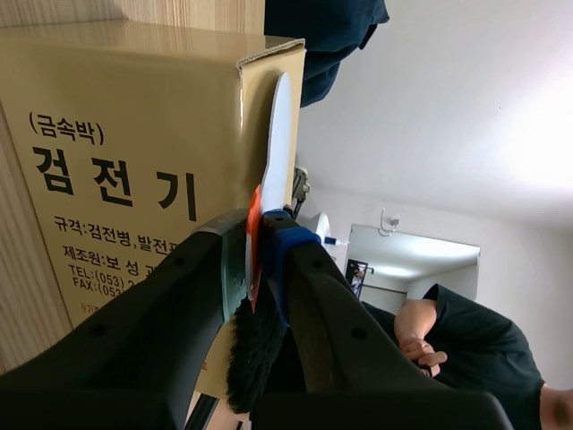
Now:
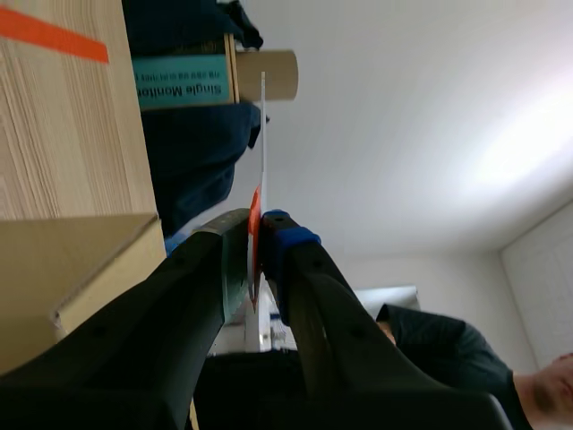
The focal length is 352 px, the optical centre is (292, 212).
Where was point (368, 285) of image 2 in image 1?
[428, 235]
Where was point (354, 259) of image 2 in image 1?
[421, 205]
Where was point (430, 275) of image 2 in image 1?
[498, 242]
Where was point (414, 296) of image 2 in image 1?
[476, 257]
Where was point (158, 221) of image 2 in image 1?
[301, 50]
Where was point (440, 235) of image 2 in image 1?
[525, 203]
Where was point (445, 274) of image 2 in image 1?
[515, 245]
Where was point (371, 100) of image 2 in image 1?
[501, 27]
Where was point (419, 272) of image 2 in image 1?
[487, 236]
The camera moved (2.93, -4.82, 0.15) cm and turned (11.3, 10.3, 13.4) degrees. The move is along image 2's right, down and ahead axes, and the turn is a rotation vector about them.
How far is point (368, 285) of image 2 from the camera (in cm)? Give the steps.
Match in image 1: (428, 235)
Lens distortion: small
Without the rotation = (428, 235) rotated by (-11.3, -10.3, -13.4) degrees = (371, 278)
Parallax in y = 278 − 285 = -7 px, too small to triangulate
Estimated depth ≈ 245.4 cm
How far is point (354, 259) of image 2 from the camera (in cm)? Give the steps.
Match in image 1: (421, 205)
Lens distortion: small
Without the rotation = (421, 205) rotated by (-11.3, -10.3, -13.4) degrees = (357, 252)
Parallax in y = 252 − 259 = -7 px, too small to triangulate
Estimated depth ≈ 249.6 cm
